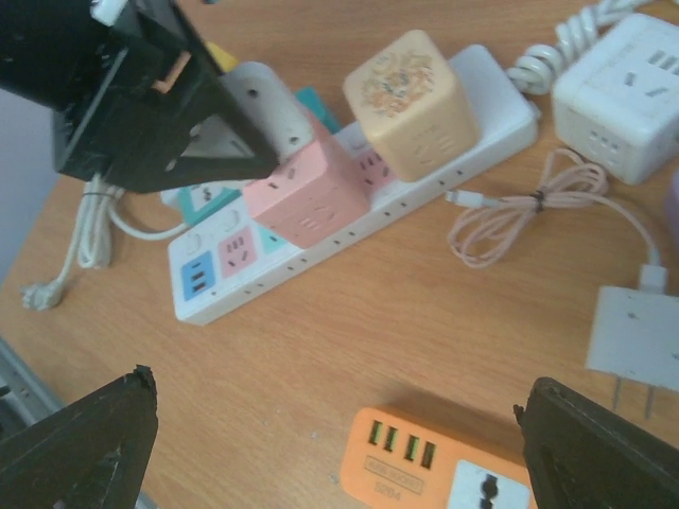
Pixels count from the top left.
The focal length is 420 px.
If the white multi-socket strip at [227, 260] were exchanged with the white charger plug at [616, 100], would the white multi-socket strip have to travel leftward in the camera's view?
A) yes
B) no
B)
Which would a tape measure from the camera show a bigger reading for, the white multi-socket strip or the white charger plug?
A) the white charger plug
B) the white multi-socket strip
B)
Quick one: tapping the white charger plug to move it nearer the white multi-socket strip. right or left side, as seen in the image?
A) left
B) right
B)
